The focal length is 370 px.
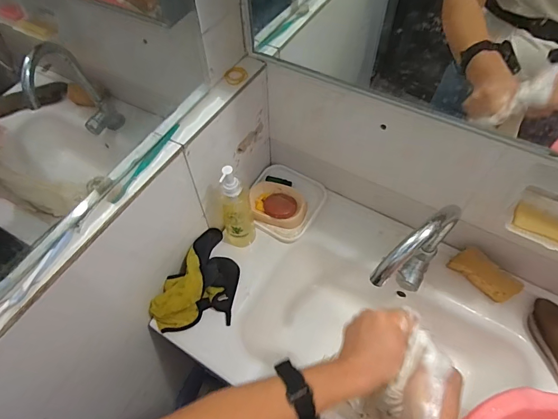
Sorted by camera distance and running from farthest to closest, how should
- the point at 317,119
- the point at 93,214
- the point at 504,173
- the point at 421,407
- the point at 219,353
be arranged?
the point at 317,119
the point at 219,353
the point at 504,173
the point at 93,214
the point at 421,407

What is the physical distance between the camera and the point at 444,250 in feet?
2.558

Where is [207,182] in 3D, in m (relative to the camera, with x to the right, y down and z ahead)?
(-0.135, -0.050, 0.687)

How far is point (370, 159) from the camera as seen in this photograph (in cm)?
77.8

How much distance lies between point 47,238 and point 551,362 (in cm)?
83.2

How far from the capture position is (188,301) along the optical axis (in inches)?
27.31

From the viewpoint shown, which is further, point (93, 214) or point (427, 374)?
point (93, 214)

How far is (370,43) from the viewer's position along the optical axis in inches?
44.28

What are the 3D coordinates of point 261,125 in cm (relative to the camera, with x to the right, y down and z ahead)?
(-3.8, -17.8, 77.5)

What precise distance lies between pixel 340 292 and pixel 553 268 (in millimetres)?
419

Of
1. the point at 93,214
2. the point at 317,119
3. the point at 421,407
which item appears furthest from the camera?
the point at 317,119

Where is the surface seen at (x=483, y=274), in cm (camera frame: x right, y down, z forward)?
(38.9, 12.4, 71.8)

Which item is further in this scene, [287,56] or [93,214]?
[287,56]

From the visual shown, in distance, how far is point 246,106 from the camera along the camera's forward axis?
2.235ft

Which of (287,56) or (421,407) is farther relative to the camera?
(287,56)

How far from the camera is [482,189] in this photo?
0.633 m

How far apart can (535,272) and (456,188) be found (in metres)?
0.268

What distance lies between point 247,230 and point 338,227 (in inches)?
8.73

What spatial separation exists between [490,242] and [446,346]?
22.9 cm

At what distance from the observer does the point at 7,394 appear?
51.6cm

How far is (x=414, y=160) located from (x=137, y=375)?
73.0 centimetres

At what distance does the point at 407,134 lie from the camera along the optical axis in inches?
27.33

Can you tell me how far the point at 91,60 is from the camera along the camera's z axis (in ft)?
2.867
